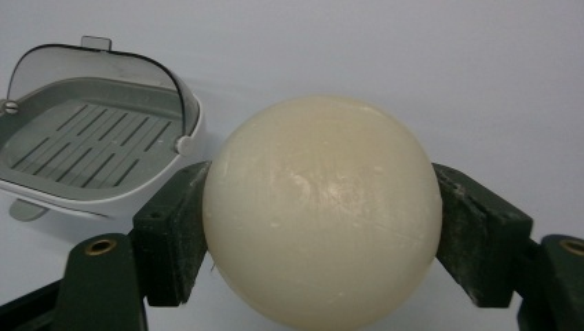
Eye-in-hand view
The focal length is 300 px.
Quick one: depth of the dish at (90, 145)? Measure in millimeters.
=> The dish at (90, 145) sits about 171 millimeters away.
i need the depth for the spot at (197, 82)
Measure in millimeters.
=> 231 millimeters, roughly.
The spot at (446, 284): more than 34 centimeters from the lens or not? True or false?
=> false
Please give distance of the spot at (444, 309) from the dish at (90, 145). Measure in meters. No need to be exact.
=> Somewhere around 0.20 meters.
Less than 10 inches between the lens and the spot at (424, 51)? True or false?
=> true
